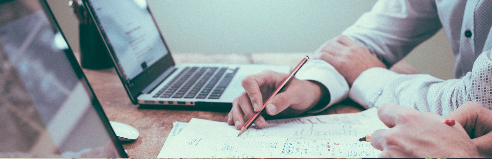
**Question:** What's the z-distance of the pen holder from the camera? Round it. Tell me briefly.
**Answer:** About 0.85 metres from the camera.

